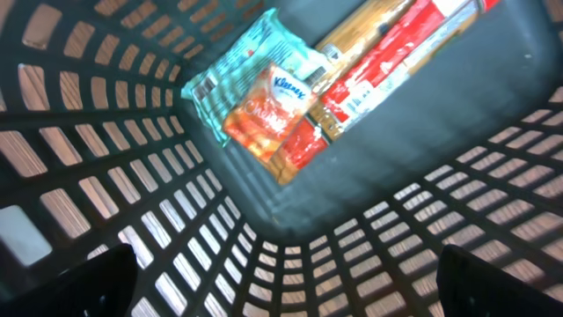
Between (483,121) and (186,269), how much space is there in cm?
32.2

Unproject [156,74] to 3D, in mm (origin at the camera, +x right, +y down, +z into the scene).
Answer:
(-113, -76, 255)

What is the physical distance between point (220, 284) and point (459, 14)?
12.10 inches

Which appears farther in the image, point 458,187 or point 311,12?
point 311,12

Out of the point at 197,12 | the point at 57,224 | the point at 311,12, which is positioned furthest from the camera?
the point at 311,12

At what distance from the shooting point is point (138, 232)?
0.175 m

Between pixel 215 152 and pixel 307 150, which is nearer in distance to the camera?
pixel 307 150

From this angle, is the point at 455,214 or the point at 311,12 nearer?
the point at 455,214

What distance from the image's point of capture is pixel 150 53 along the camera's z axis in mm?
231

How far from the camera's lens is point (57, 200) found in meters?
0.141

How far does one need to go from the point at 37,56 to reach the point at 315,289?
25.1 centimetres

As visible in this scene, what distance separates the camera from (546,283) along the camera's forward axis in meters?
0.152

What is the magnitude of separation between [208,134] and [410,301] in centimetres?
23.9

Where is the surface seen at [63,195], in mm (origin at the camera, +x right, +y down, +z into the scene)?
(-113, 18, 145)

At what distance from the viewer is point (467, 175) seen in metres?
0.262

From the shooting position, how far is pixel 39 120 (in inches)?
5.97

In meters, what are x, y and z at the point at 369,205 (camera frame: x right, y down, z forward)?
(0.096, 0.050, 0.312)

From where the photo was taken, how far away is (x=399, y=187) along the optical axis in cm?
30.7

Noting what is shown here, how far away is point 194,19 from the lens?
23.3 centimetres

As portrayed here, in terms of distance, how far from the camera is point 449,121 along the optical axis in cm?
30.5

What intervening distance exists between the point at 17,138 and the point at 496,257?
277 mm

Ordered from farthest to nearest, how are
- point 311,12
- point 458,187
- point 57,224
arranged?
1. point 311,12
2. point 458,187
3. point 57,224

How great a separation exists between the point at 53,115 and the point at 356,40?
0.789 ft
